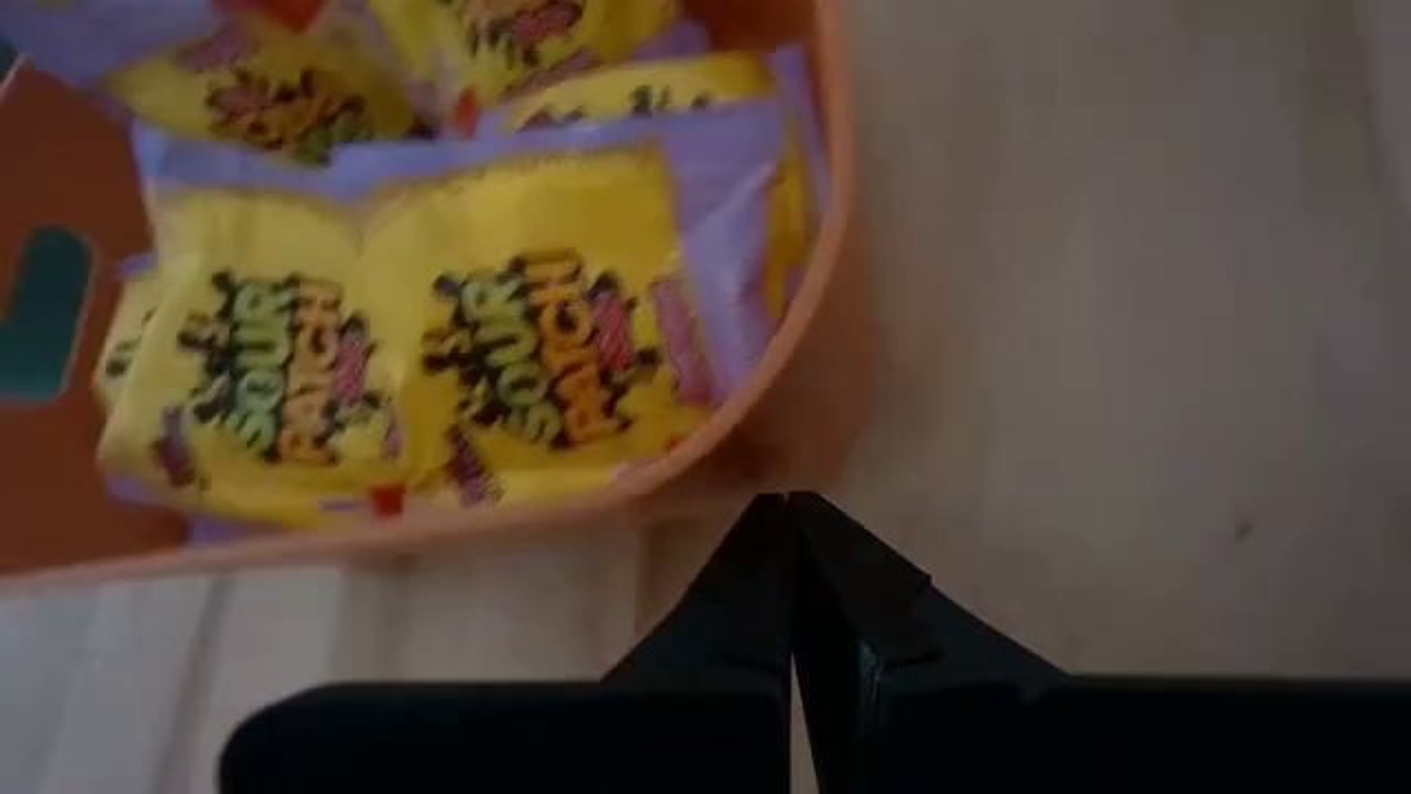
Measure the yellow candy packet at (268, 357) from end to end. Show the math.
Physical span: about 6.5 cm
Edge pixels: (242, 516), (295, 197)
Span in the image = sqrt((295 - 242)^2 + (516 - 197)^2) = 323 px
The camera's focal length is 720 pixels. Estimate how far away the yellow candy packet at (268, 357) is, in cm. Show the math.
Distance from the camera = focal length * physical span / span in the image = 720 * 6.5 / 323 = 14.5 cm
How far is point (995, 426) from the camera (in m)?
0.137
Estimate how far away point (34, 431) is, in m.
0.169
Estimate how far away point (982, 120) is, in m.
0.156
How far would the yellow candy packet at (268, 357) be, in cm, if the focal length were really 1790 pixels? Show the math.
Distance from the camera = focal length * physical span / span in the image = 1790 * 6.5 / 323 = 36.0 cm
